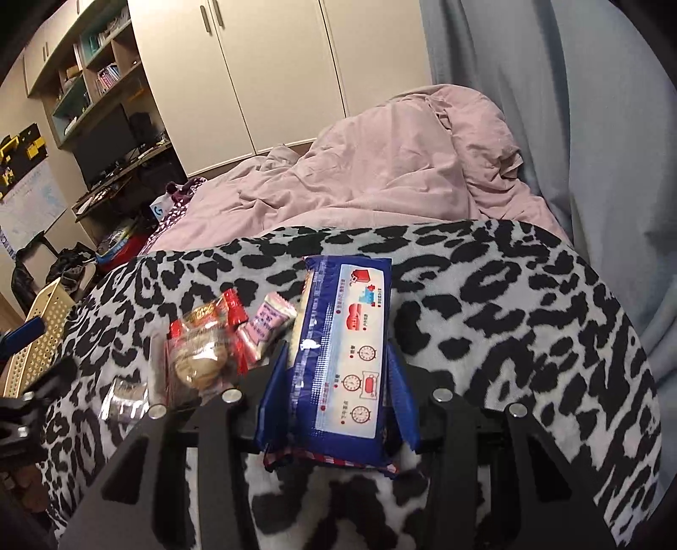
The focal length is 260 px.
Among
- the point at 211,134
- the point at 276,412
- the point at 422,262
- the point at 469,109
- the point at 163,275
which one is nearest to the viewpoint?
the point at 276,412

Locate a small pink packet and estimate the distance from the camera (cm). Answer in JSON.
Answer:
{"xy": [267, 326], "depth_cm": 16.4}

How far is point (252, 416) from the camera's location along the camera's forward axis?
6.8cm

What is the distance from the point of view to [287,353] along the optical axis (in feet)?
0.361

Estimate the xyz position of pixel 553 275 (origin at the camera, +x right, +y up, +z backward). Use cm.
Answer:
(17.5, 0.3, -15.7)

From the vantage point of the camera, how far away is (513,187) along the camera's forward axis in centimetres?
55.1

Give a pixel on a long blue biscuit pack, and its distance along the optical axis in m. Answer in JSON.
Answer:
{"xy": [347, 339], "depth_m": 0.113}

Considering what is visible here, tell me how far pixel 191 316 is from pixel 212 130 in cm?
121.1

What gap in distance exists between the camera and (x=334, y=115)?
96.5 centimetres

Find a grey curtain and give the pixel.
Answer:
[571, 106]

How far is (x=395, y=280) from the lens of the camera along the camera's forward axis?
7.43 inches

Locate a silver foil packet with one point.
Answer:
[123,402]

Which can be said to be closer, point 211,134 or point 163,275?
point 163,275

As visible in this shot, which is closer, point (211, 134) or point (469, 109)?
point (469, 109)

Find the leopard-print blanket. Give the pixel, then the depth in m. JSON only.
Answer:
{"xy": [529, 339], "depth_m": 0.131}

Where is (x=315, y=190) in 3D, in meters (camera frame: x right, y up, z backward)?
(-0.057, 0.226, -0.637)

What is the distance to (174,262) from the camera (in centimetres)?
25.5

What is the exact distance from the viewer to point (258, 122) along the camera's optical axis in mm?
990

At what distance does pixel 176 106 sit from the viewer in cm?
88.2

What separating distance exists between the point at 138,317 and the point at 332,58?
1097mm

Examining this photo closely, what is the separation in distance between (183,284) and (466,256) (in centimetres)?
26.0

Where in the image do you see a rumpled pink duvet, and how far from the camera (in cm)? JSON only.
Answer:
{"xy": [381, 169], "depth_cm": 58.4}

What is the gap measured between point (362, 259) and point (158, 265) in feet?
0.801
